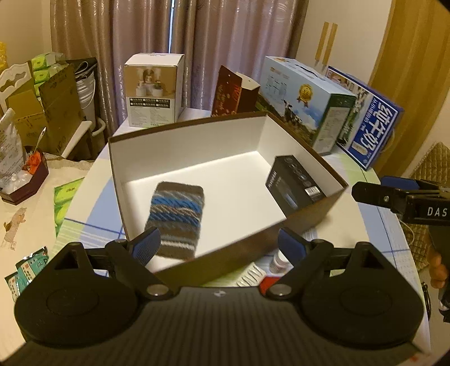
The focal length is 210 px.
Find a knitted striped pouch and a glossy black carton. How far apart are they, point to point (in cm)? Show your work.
Knitted striped pouch: at (175, 218), depth ≈ 33.6 cm
Glossy black carton: at (295, 184), depth ≈ 35.8 cm
Gap across the image ≈ 21.5 cm
Depth gap = 35.8 - 33.6 = 2.2 cm
Straight-line distance = √(gap across the image² + depth gap²) = √(21.5² + 2.2²) = 21.6 cm
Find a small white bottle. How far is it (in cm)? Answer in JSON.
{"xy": [278, 260], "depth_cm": 29.6}
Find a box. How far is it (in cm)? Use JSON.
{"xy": [239, 250], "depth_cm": 24.1}
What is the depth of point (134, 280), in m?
0.064
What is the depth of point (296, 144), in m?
0.402
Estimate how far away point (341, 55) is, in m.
0.660
